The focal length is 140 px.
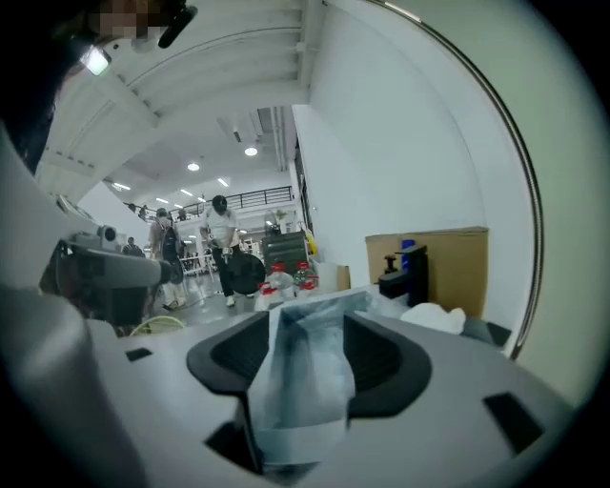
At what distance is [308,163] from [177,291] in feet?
9.533

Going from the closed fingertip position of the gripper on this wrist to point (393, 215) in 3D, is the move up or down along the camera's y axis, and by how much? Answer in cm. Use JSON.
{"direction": "up", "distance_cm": 16.2}

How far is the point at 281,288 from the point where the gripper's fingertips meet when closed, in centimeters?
126.9

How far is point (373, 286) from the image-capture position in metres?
0.545

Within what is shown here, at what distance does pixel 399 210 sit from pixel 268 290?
989mm

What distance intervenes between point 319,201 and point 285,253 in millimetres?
833

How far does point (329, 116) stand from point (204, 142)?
5949 millimetres

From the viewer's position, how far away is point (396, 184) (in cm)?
49.0

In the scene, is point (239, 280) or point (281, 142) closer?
point (239, 280)

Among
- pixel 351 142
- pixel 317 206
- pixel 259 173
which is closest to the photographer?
pixel 351 142

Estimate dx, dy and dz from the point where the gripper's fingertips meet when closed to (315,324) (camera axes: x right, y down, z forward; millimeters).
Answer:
(53, 264, 395)

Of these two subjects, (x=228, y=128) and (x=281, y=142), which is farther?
(x=281, y=142)

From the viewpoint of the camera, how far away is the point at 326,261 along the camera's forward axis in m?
1.960

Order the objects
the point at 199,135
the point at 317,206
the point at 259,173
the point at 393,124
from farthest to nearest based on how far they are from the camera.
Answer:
1. the point at 259,173
2. the point at 199,135
3. the point at 317,206
4. the point at 393,124

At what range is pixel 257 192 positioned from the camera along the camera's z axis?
21.024ft

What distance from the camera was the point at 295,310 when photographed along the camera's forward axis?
19.70 inches

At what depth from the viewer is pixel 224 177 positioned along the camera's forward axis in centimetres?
600.7

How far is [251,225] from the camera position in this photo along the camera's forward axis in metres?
6.443

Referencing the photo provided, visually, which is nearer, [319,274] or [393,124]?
[393,124]

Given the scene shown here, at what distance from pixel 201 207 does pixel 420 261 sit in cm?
821.2

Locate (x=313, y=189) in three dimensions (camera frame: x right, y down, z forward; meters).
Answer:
(0.144, -0.810, 2.138)

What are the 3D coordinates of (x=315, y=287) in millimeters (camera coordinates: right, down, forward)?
(84, 344, 1045)

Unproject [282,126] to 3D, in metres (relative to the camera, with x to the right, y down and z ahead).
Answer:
(-0.717, -3.913, 4.076)

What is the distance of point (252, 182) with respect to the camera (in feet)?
20.976

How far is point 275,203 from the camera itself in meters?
6.513

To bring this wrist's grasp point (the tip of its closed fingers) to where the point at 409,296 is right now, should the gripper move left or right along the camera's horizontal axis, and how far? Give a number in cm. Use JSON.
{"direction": "right", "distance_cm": 30.8}

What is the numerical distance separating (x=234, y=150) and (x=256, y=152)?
3.185 ft
